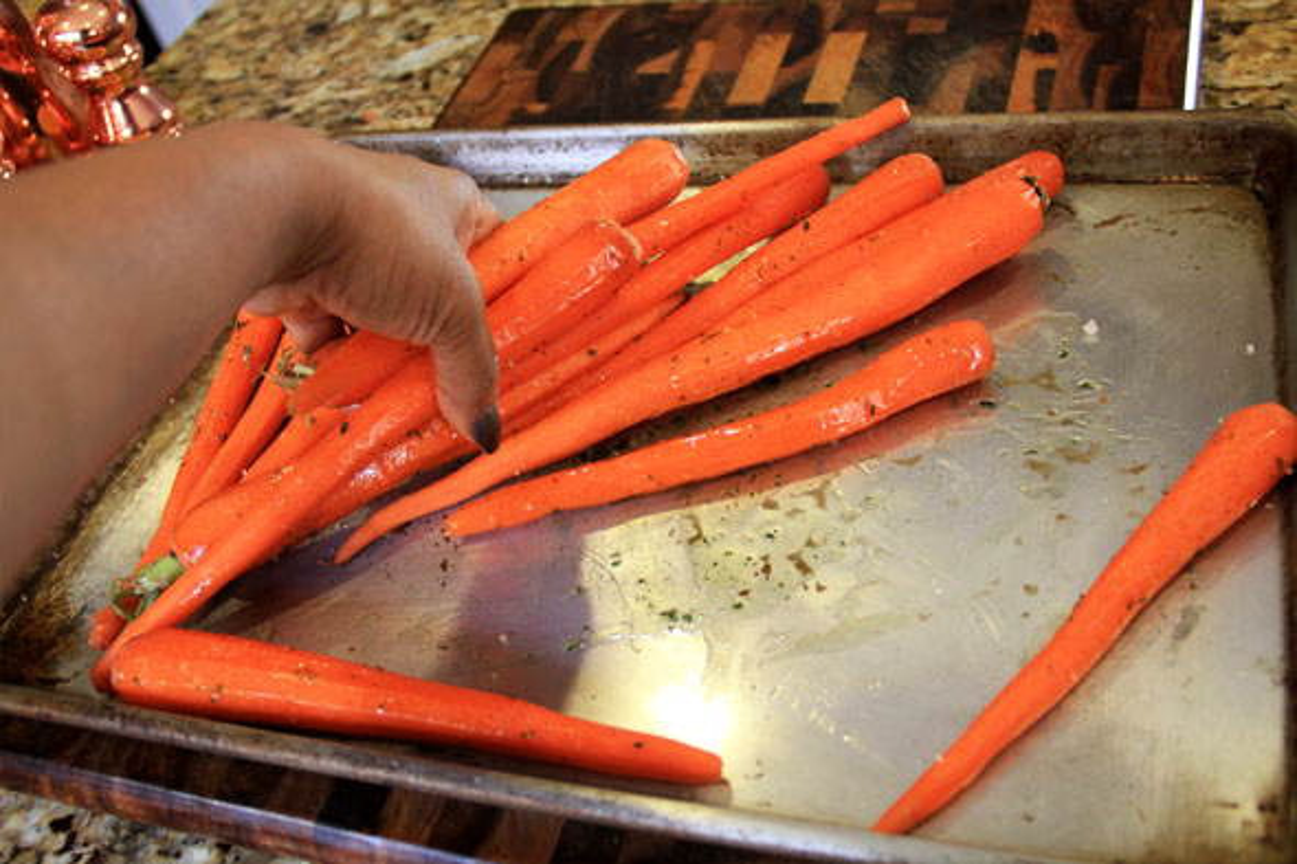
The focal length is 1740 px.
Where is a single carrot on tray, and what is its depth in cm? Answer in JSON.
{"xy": [759, 339], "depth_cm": 46.2}
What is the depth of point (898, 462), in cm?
44.7
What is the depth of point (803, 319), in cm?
46.5
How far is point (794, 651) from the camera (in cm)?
40.9
